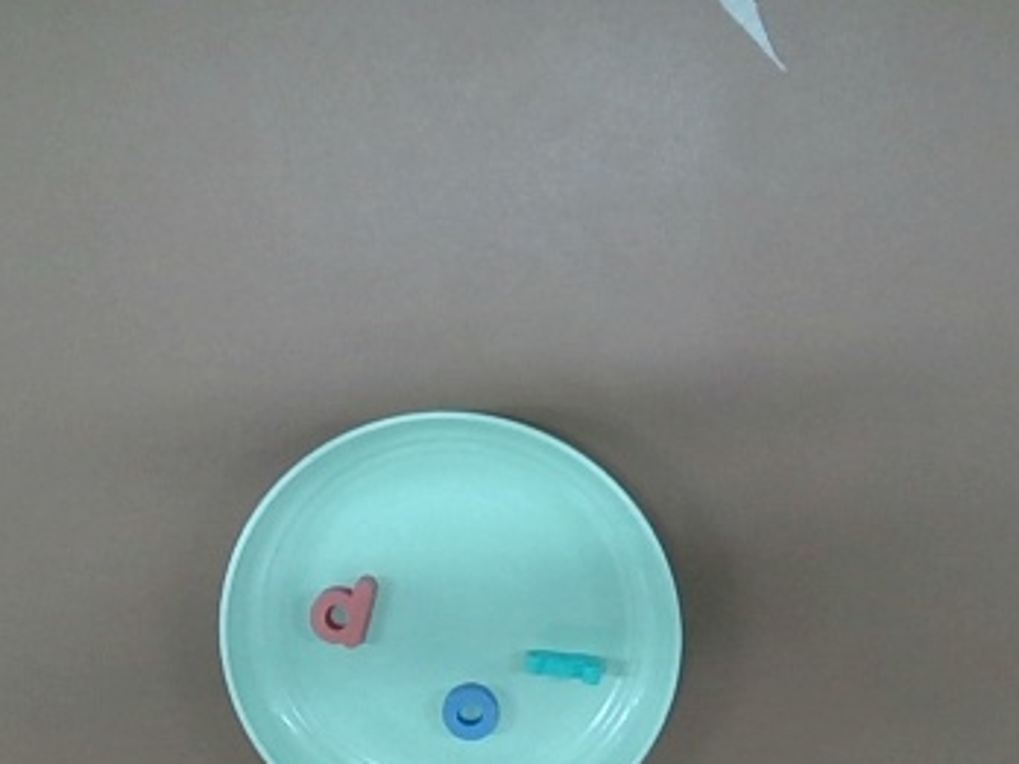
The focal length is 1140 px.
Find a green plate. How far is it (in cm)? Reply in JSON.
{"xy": [508, 548], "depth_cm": 49.8}
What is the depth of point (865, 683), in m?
0.501
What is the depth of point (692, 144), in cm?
47.0
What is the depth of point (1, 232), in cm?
49.3
